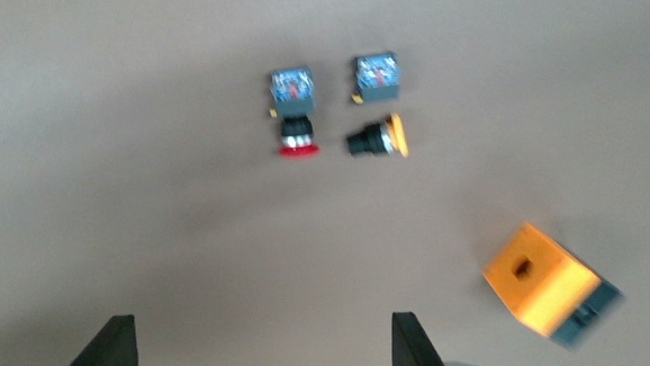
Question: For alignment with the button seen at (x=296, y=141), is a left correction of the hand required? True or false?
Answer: False.

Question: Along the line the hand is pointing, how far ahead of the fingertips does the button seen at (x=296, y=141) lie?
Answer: 23 centimeters.

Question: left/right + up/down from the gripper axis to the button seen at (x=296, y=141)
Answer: Right: 2 centimeters, up: 5 centimeters.

